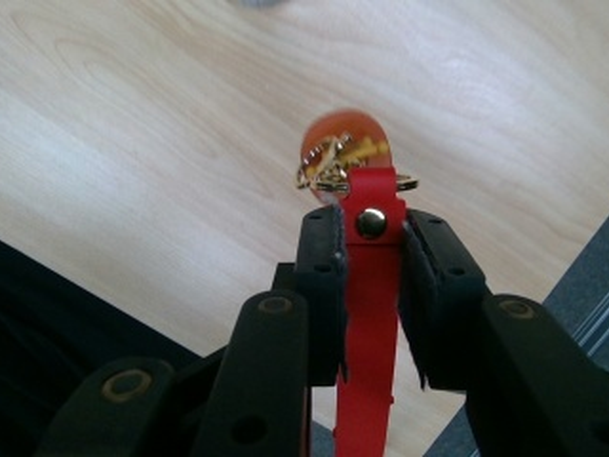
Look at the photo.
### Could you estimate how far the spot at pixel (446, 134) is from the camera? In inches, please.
Around 11.7 in.

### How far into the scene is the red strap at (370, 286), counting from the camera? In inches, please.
Maybe 4.2 in.

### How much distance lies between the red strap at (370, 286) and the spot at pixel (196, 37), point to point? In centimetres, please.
My estimate is 24.5 cm.

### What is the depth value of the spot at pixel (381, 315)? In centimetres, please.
The camera is 11.2 cm from the spot at pixel (381, 315).

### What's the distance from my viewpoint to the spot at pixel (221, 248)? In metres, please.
It's roughly 0.310 m from the lens.

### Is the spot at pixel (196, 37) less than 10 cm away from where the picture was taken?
No.

